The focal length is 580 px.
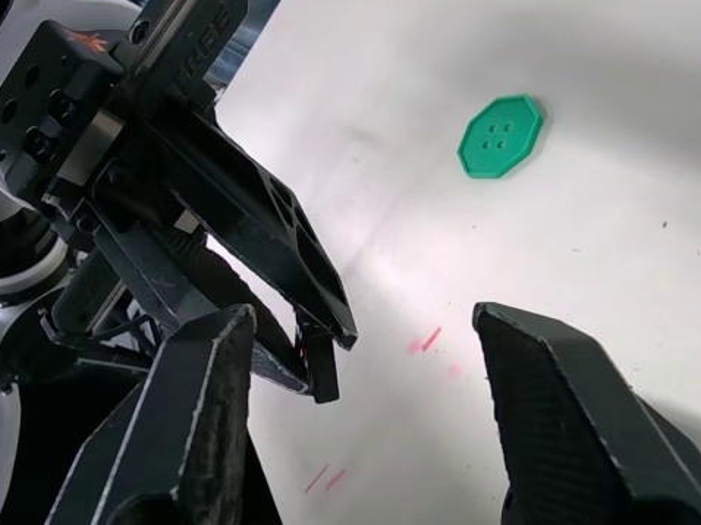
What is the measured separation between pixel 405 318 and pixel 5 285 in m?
0.201

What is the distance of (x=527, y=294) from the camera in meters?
0.251

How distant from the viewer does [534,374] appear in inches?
3.06

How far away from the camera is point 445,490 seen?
0.240 metres

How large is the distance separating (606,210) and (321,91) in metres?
0.290

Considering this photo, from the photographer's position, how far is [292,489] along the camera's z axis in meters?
0.312

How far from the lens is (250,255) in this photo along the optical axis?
0.364 ft

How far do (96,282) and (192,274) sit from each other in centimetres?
4.2

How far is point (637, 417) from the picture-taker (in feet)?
0.212

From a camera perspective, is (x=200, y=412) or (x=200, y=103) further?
(x=200, y=103)

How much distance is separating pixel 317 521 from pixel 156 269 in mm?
216

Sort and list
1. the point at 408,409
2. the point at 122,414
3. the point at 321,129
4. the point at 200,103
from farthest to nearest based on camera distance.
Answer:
1. the point at 321,129
2. the point at 408,409
3. the point at 200,103
4. the point at 122,414

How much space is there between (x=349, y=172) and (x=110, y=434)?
34.0 centimetres

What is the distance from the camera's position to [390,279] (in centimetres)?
31.8

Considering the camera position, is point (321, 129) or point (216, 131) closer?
point (216, 131)

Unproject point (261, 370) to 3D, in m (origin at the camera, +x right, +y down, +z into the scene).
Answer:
(-0.017, 0.021, 0.108)

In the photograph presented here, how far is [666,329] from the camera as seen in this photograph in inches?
8.06

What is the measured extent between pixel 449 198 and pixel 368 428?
4.98 inches

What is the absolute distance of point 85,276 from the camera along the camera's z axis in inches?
5.62

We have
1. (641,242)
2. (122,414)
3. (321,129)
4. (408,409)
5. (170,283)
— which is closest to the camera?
(122,414)

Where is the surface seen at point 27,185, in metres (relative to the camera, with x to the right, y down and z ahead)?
(-0.071, -0.017, 0.120)

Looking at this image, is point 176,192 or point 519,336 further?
point 176,192

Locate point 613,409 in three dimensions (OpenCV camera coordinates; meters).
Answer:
(0.029, 0.017, 0.066)
